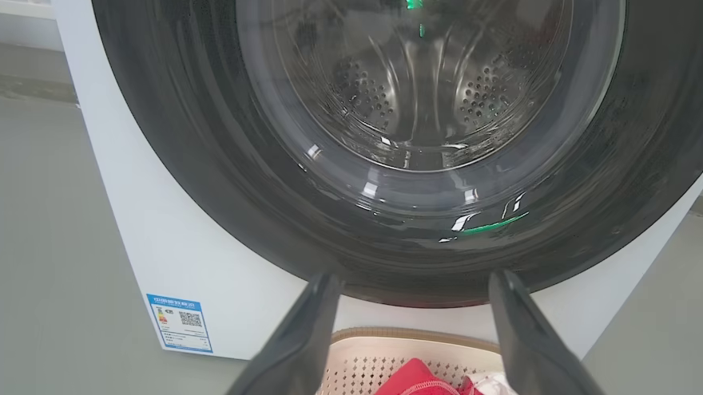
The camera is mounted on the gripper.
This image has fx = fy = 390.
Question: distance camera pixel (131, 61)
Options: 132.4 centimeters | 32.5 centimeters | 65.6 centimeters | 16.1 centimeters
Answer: 32.5 centimeters

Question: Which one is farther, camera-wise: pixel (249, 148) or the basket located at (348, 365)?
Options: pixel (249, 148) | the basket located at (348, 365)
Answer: the basket located at (348, 365)

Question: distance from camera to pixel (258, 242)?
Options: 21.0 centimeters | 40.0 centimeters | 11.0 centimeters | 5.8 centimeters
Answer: 40.0 centimeters

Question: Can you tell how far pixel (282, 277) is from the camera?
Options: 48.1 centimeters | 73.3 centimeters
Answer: 48.1 centimeters

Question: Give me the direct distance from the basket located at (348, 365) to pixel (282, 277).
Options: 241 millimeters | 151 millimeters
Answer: 151 millimeters

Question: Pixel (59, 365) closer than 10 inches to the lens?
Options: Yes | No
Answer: No

